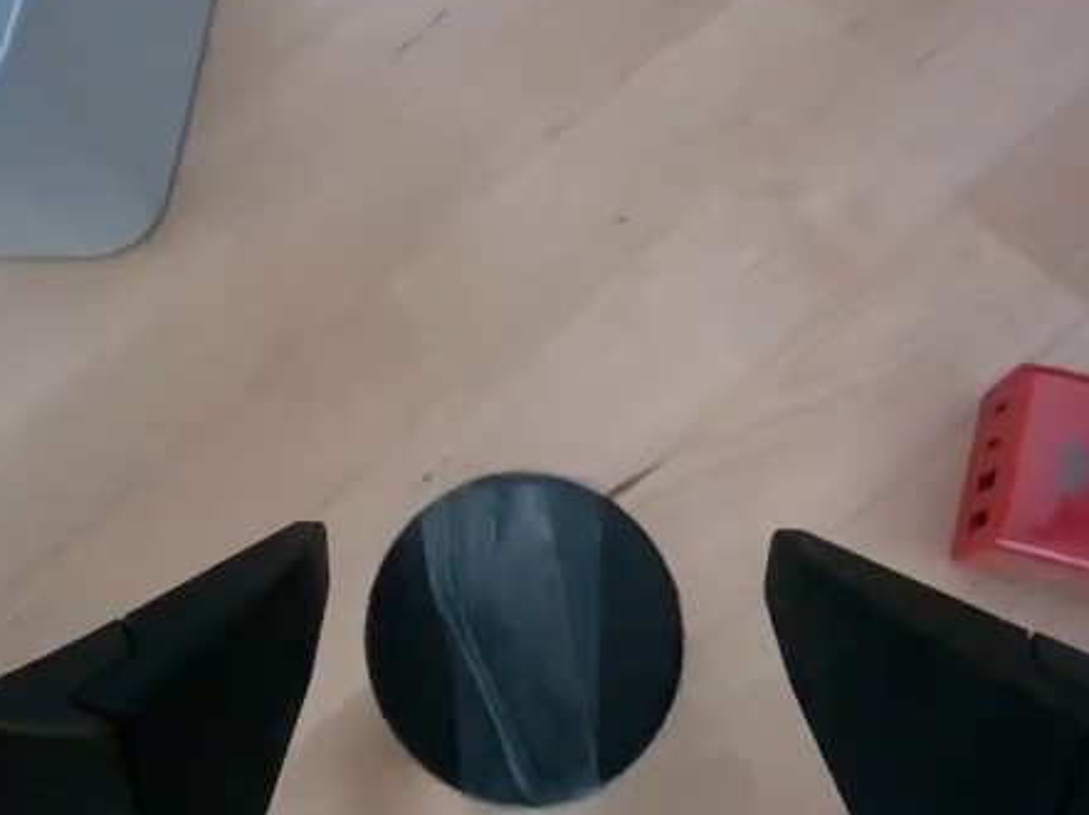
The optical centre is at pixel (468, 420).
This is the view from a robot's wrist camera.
Q1. What is the position of the hourglass in cm, measured from the camera along the axes x right, y down, z forward?
A1. (0.7, 3.0, 11.3)

